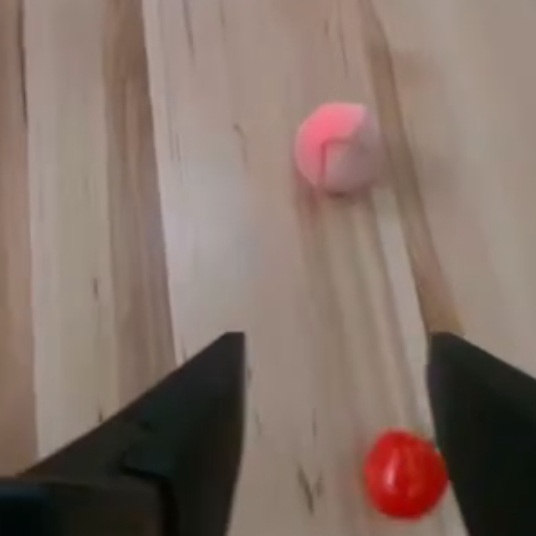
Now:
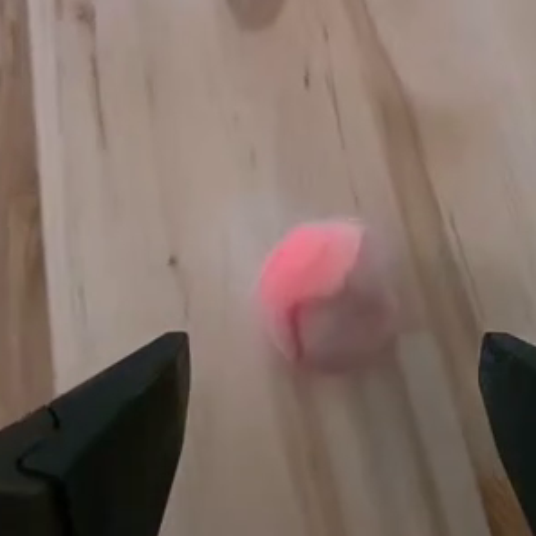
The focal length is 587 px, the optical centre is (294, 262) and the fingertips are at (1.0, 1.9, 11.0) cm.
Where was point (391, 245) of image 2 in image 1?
[371, 132]
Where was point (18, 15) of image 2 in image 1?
out of view
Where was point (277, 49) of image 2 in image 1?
[306, 3]
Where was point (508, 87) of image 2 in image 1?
[449, 47]
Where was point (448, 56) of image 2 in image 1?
[414, 23]
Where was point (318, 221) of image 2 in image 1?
[336, 103]
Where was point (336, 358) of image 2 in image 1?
[341, 183]
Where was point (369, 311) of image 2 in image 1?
[365, 154]
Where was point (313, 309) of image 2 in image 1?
[333, 147]
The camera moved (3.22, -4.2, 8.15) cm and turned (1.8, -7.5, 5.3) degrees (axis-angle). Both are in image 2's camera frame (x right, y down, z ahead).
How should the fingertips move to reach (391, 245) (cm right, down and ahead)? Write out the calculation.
In image 1: (371, 132)
Lens distortion: small
With the camera's turn undone = (371, 132) rotated by (-1.8, 7.5, -5.3) degrees = (438, 138)
Shift in y = 138 - 245 = -107 px
Pixels from centre = 138 - 262 = -124 px
Depth = (focal length * move down - pixels from centre * move ahead) / shift = (587 * (-4.2) - (-124) * 8.15) / (-107) = (-2465.4 - (-1010.6)) / (-107) = -1454.8 / (-107) = 13.6 cm
Right of the camera = (x - centre x) * depth / focal length = (391 - 294) * 13.6 / 587 = 2.2 cm
Down from the camera = (y - centre y) * depth / focal length = (245 - 262) * 13.6 / 587 = -0.4 cm
From the fingertips = (right, down, depth) - fingertips = (2.2, -0.4, 13.6) - (1.0, 1.9, 11.0) = (1.2, -2.3, 2.6) cm
Would closing now pinch that exact spot? no
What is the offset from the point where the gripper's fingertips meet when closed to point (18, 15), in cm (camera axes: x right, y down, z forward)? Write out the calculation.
In image 1: out of view, so can't triangulate
Depth ≈ 16.4 cm
Right of the camera = (x - centre x) * depth / focal length = (18 - 294) * 16.4 / 587 = -7.7 cm
Down from the camera = (y - centre y) * depth / focal length = (15 - 262) * 16.4 / 587 = -6.9 cm
From the fingertips = (right, down, depth) - fingertips = (-7.7, -6.9, 16.4) - (1.0, 1.9, 11.0) = (-8.7, -8.8, 5.4) cm
Would closing now pinch that exact spot? no
